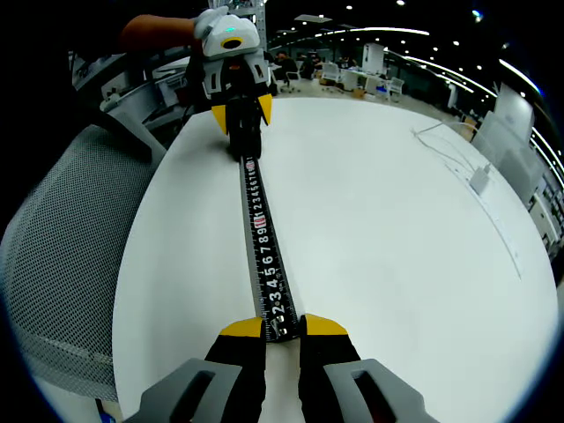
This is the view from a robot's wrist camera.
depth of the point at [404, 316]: 4.7 inches.
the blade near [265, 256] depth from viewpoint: 6.0 inches.
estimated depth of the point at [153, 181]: 9.6 inches.
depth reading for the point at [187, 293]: 5.4 inches.
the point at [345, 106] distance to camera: 18.0 inches.
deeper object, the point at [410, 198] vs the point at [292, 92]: The point at [292, 92].
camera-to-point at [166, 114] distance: 32.3 inches.
